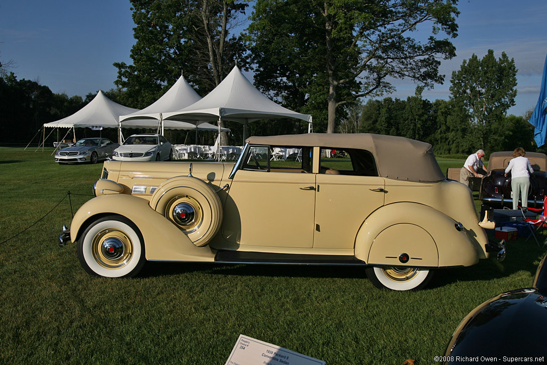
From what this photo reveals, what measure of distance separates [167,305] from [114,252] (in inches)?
42.4

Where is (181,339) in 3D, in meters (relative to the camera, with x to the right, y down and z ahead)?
(-0.77, 1.31, 3.14)

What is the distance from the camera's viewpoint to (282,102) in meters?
41.6

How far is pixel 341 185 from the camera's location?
14.0 ft

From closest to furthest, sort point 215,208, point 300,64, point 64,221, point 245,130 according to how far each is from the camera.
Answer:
1. point 215,208
2. point 64,221
3. point 245,130
4. point 300,64

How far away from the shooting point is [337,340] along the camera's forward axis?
3.17m

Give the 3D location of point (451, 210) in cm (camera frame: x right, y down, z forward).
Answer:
(205, 33, 433)

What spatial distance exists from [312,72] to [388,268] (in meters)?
28.6

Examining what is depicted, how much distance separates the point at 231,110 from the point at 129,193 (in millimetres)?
13816

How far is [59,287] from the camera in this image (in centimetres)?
410

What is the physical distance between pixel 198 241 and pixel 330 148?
6.10ft

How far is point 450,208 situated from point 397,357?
2.06 meters

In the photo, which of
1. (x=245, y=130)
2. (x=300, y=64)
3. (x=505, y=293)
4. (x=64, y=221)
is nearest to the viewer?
(x=505, y=293)

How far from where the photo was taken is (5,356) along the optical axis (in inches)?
111

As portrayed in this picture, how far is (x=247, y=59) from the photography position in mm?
37938

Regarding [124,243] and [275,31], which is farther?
[275,31]

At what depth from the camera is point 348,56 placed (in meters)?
26.8

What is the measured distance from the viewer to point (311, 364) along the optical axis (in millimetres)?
2396

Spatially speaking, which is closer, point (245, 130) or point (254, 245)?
point (254, 245)

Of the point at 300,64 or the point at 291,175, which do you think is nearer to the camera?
the point at 291,175

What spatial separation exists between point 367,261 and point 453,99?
59.5 metres

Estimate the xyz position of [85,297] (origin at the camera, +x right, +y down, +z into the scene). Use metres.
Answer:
(-1.92, 1.18, 3.85)

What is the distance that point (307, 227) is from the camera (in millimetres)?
4344
